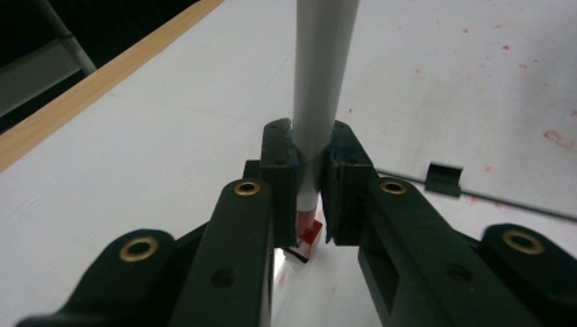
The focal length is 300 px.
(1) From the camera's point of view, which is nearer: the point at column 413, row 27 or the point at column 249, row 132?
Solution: point at column 249, row 132
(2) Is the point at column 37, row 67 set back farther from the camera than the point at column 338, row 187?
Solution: yep
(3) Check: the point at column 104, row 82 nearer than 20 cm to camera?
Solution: nope
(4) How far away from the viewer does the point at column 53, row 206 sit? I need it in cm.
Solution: 18.9
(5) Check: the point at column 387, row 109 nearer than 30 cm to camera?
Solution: yep
